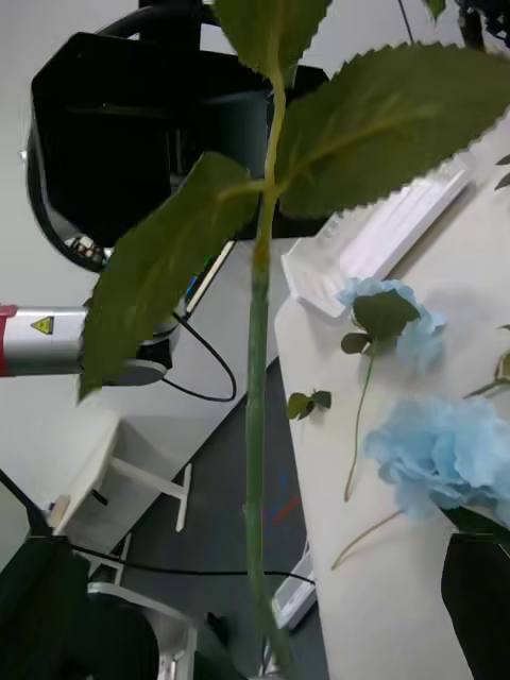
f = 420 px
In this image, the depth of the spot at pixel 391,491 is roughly 50.4 cm.
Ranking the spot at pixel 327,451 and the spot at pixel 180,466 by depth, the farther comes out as the spot at pixel 180,466.
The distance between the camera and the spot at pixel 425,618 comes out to 39.0 cm.
